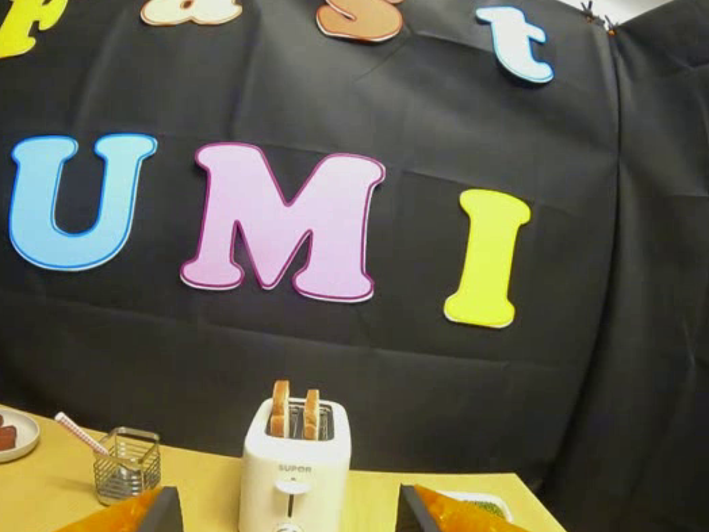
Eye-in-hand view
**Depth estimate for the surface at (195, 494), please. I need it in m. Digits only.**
0.494

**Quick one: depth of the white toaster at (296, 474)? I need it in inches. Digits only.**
16.3

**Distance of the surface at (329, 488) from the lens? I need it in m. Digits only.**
0.420

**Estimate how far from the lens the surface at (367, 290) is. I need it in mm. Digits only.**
798

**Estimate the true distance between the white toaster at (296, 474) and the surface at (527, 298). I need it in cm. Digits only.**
63.0

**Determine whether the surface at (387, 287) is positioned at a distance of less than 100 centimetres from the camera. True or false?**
True.

